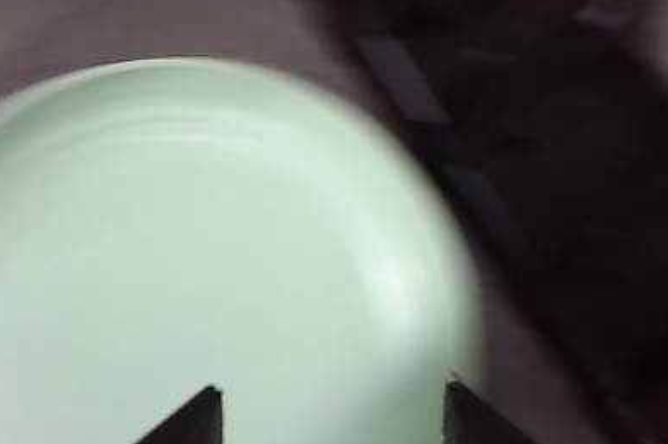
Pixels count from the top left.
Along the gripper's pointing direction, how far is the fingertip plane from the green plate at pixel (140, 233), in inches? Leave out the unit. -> 6.3
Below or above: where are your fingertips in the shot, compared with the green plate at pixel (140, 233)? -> below
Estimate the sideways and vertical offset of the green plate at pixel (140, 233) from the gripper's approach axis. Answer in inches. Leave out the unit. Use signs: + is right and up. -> (-2.8, -1.3)
